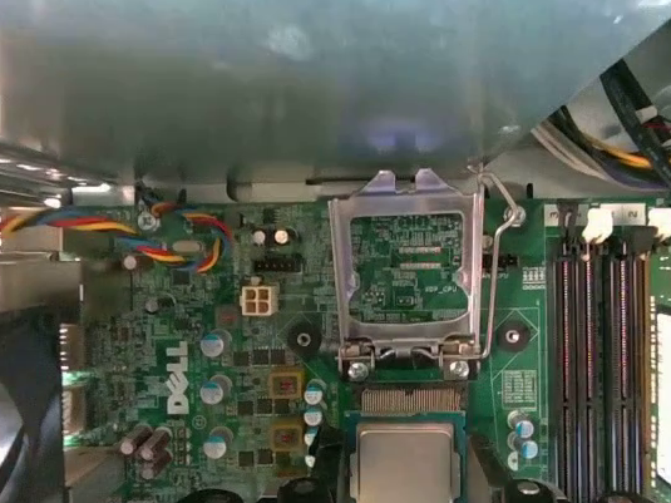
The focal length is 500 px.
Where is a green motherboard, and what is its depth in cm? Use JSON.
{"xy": [240, 430], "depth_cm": 18.0}
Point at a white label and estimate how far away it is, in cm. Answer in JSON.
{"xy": [666, 321], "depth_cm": 15.9}
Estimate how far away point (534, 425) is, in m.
0.181
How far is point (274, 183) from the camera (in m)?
0.189
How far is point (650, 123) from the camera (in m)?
0.181
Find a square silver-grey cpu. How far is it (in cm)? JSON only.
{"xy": [404, 464], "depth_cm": 15.3}
